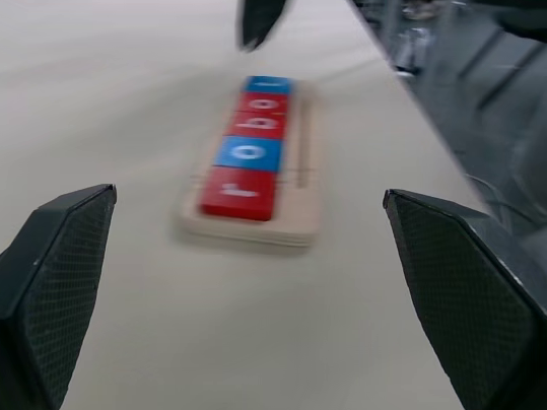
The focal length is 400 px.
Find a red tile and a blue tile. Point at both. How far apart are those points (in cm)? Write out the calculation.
Red tile: pixel (236, 193), depth ≈ 17.7 cm
Blue tile: pixel (241, 152), depth ≈ 20.5 cm
Difference across the image ≈ 2.0 cm
Depth difference = 20.5 − 17.7 = 2.8 cm
Total distance = √(difference across the image² + depth difference²) = √(2.0² + 2.8²) = 3.4 cm
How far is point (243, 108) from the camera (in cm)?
25.4
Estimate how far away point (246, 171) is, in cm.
19.2
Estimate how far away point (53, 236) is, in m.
0.068
